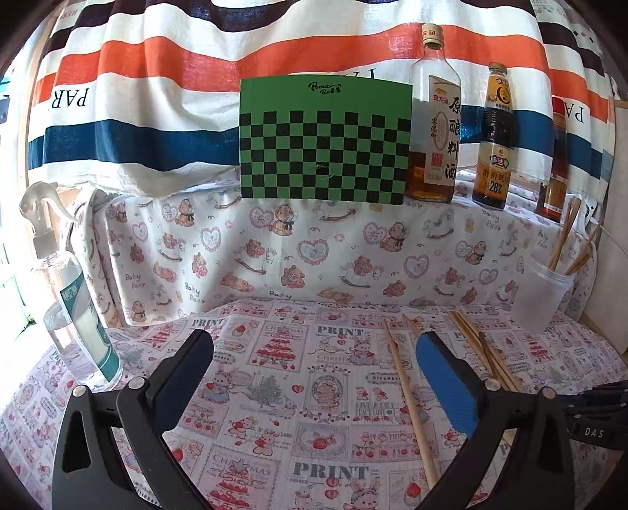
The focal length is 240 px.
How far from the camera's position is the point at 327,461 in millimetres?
131

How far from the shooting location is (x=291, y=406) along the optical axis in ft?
0.585

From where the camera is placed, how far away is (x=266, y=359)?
8.99 inches

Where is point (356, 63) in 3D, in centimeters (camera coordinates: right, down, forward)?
(6.4, -29.4, 26.2)

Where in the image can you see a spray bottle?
(74,314)

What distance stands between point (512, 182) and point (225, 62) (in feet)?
1.887

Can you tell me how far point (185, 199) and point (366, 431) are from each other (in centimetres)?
32.0

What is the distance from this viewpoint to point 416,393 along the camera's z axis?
187 mm

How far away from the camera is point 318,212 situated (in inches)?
10.48

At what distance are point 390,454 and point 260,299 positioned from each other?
0.814 ft

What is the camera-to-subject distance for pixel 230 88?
253 millimetres

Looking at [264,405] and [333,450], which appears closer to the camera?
[333,450]

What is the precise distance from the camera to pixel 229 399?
17.8 cm

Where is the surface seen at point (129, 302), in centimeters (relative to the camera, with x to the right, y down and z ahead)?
(-30.3, 6.7, 31.1)

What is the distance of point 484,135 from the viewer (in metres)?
0.258

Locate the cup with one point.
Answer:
(543, 294)

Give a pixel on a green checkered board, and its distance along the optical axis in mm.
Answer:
(325, 137), 211 mm

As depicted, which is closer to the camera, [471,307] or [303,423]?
[303,423]

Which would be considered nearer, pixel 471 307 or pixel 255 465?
pixel 255 465

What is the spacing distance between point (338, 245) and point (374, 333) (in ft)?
0.368
